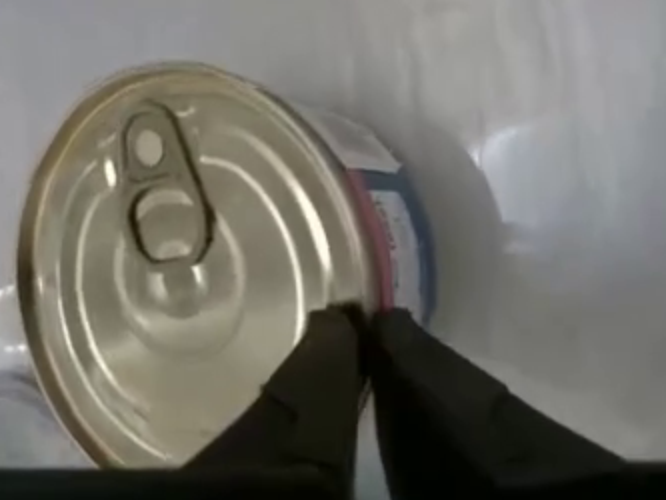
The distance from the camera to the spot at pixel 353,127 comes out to 14 cm.
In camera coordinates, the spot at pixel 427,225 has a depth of 14 cm.
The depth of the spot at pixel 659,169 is 12 cm.
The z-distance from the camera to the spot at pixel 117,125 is 12 cm.
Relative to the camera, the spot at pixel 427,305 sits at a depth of 14 cm.
